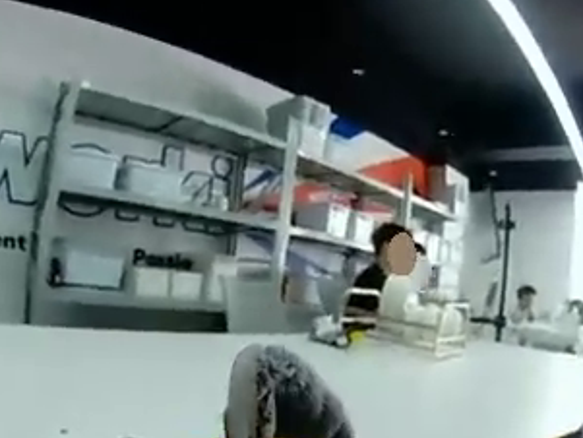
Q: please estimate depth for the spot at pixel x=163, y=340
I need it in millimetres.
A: The camera is 1004 millimetres from the spot at pixel x=163, y=340.
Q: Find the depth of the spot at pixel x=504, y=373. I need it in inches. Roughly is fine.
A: Around 41 inches.
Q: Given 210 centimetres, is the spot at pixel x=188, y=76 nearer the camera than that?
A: No.
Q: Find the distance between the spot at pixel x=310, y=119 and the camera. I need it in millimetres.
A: Somewhere near 3126 millimetres.
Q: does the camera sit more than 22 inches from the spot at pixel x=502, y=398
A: Yes.
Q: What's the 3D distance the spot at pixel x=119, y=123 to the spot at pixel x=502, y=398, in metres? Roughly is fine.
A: Around 2.73 metres, point to point.
